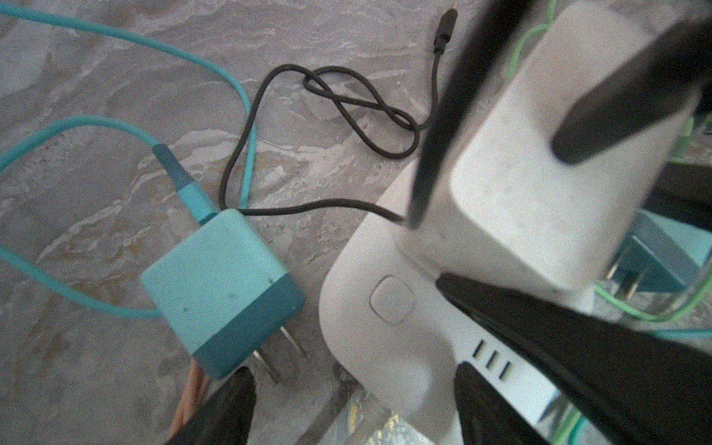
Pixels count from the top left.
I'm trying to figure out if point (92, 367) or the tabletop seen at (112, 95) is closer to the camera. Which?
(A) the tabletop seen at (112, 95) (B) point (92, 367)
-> (B) point (92, 367)
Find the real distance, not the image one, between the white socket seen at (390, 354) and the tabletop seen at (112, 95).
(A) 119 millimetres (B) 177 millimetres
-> (B) 177 millimetres
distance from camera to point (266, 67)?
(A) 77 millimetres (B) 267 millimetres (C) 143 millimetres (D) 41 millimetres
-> (C) 143 millimetres
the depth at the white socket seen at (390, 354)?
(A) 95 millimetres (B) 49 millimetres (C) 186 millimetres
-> (A) 95 millimetres
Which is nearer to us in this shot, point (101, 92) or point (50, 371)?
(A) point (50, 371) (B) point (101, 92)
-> (A) point (50, 371)
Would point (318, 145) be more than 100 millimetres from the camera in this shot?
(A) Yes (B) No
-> (A) Yes
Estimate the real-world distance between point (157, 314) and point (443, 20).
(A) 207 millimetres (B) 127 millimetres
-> (A) 207 millimetres
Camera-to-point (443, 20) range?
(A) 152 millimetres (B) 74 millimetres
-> (A) 152 millimetres
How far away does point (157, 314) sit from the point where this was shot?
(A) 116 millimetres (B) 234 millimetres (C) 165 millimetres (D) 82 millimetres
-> (A) 116 millimetres
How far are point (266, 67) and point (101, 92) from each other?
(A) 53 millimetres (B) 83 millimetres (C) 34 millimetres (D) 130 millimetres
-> (B) 83 millimetres
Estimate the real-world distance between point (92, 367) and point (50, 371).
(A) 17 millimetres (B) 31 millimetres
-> (A) 17 millimetres
